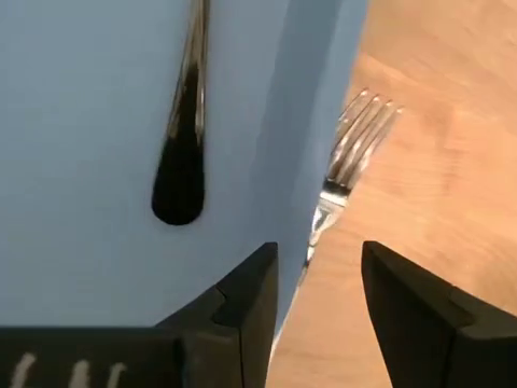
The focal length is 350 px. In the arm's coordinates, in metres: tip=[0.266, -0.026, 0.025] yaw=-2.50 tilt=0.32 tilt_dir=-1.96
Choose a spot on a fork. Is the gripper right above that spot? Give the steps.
Fork: pixel (371, 114)
Going straight down, the gripper lands at: (292, 230)
Error right in the picture: about 0.034 m
Error up in the picture: about 0.044 m
Picture right, in the arm's axes = (cos(yaw), sin(yaw)) = (cos(-2.50), sin(-2.50)) = (-0.801, -0.598)
Picture up, in the arm's axes = (-sin(yaw), cos(yaw)) = (0.598, -0.801)
Move = error right * picture right + error up * picture up = 0.034 * (-0.801, -0.598) + 0.044 * (0.598, -0.801) = (-0.001, -0.056) m
Target = tip + move = (0.266, -0.026) + (-0.001, -0.056) = (0.265, -0.082) m
Distance to move = sqrt((-0.001)^2 + (-0.056)^2) = 0.056 m
Lined up (within 0.02 m)? 0.056 >= 0.02, so no
